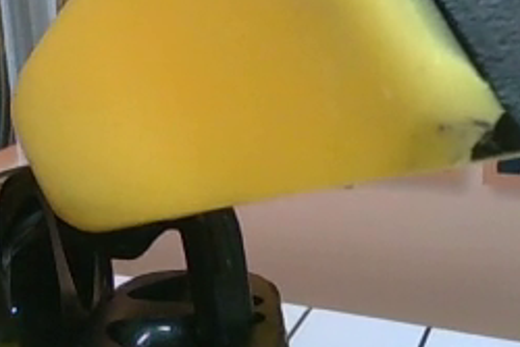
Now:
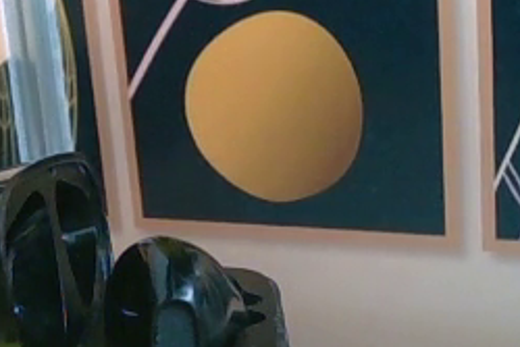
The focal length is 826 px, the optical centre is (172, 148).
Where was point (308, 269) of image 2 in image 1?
[303, 200]
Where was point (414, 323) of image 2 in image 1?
[409, 257]
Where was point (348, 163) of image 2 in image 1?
hidden
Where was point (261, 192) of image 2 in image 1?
hidden
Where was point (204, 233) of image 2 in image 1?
hidden
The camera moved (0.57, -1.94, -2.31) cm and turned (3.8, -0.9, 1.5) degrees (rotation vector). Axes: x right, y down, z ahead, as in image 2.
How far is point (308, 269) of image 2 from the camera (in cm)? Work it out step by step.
In image 1: (303, 200)
Lens distortion: small
Without the rotation = (303, 200) rotated by (-3.8, 0.9, -1.5) degrees = (319, 252)
Shift in y = 252 - 269 = -17 px
Pixels from centre = 252 - 148 = 104 px
Depth = (focal length * move down - pixels from centre * move ahead) / shift = (826 * (-1.94) - 104 * (-2.31)) / (-17) = (-1602.44 - (-240.24)) / (-17) = -1362.2 / (-17) = 80.1 cm
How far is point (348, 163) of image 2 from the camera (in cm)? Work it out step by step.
In image 1: hidden, so can't triangulate
Depth ~ 74.8 cm
